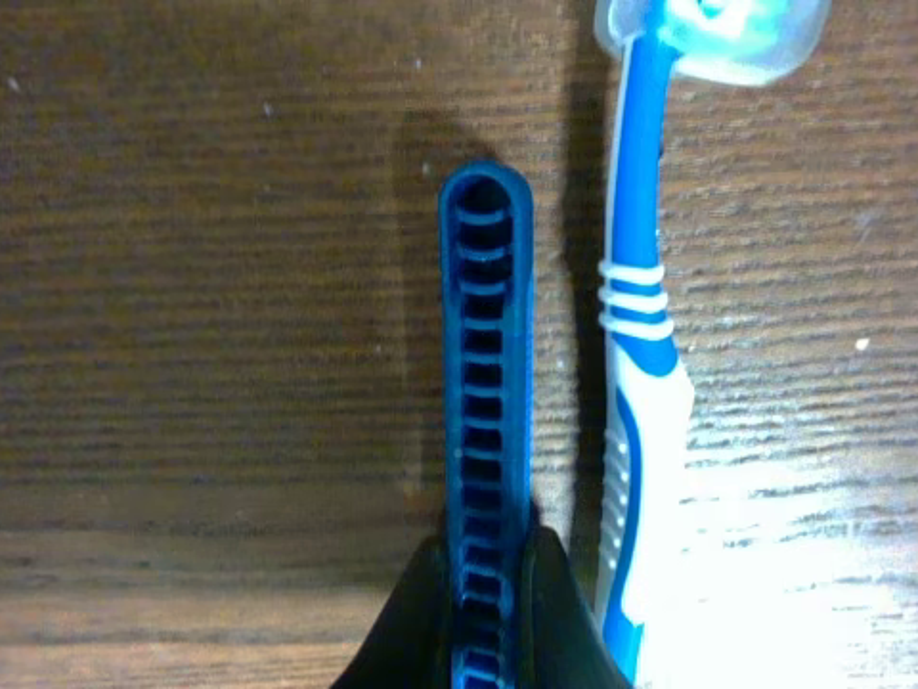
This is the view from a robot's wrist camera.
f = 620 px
**Rotating the picture 90 degrees counterclockwise, which would sit farther left, the blue plastic toothbrush at <735, 41> or the blue ribbed plastic strip at <484, 198>?**
the blue plastic toothbrush

**Pulling a string tight with the blue plastic toothbrush at <735, 41> as the anchor and the blue ribbed plastic strip at <484, 198> as the far end, which way does it stretch in the image, left or right?**
left

**If the blue plastic toothbrush at <735, 41> got shoved toward the blue ribbed plastic strip at <484, 198>, would it move to the right from the camera's view?**
no

